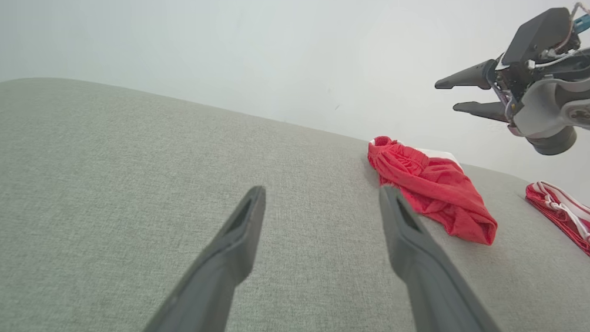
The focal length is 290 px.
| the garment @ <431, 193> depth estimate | 30 cm. |
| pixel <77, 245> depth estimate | 20 cm. |
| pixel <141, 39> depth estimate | 63 cm. |
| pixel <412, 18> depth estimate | 64 cm. |
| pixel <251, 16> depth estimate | 62 cm. |
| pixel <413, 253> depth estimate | 7 cm. |
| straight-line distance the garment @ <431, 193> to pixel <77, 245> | 31 cm. |
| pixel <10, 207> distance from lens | 21 cm. |
